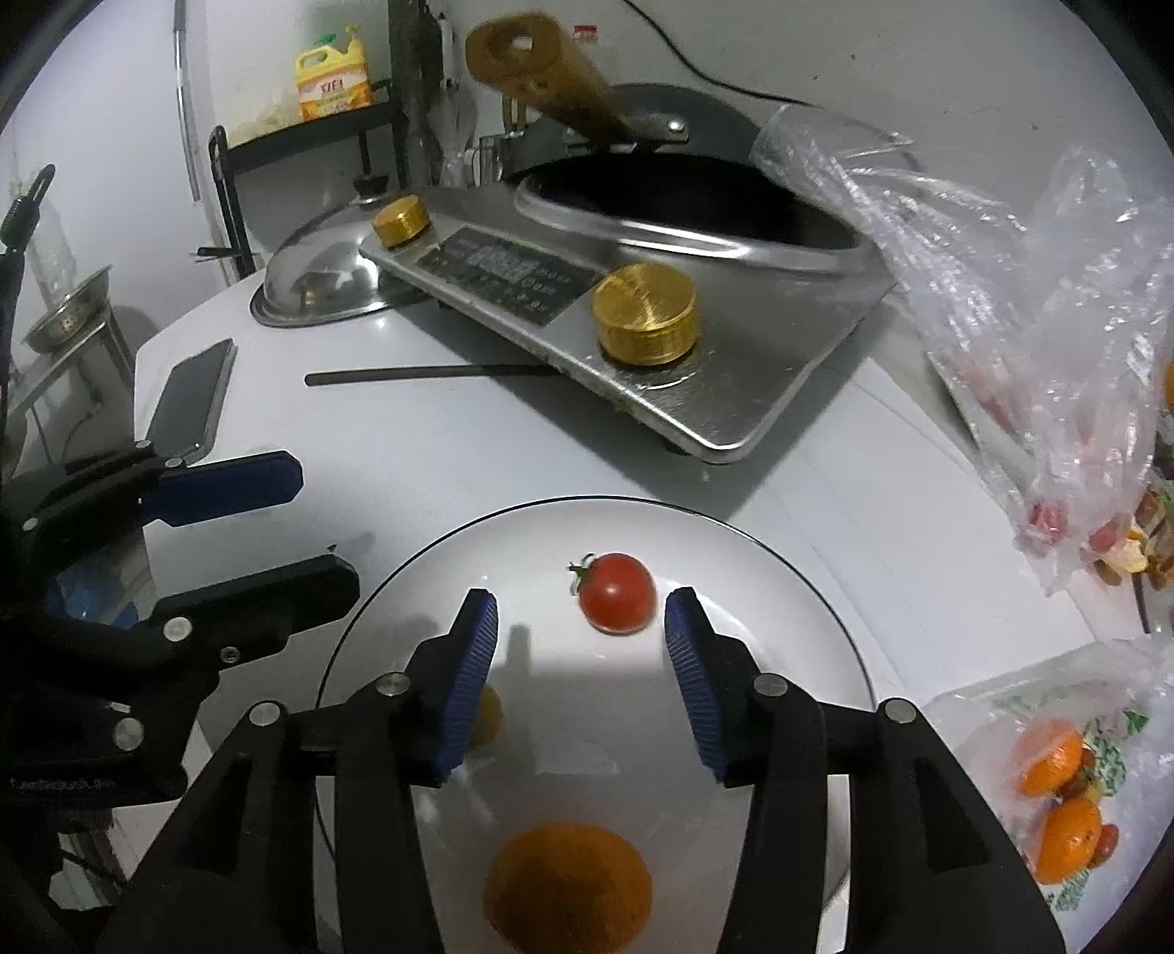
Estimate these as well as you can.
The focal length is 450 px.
(1) On screen, must the white plate at [800, 588] move down or up to reach the induction cooker?
Solution: up
(2) The direction from the induction cooker to the cherry tomato at [617, 593] in the image: down or up?
Solution: down
(3) Identify the direction, left or right, in which the white plate at [800, 588] must move to be horizontally centred in the picture.
Solution: left
(4) Is a finger opening of 5 centimetres too small for the cherry tomato at [617, 593]? Write 1 for yes and 0 for no.
Solution: 0
(5) If the cherry tomato at [617, 593] were picked up and set down at the white plate at [800, 588], which way would it have moved across the image: left or right?
Solution: right
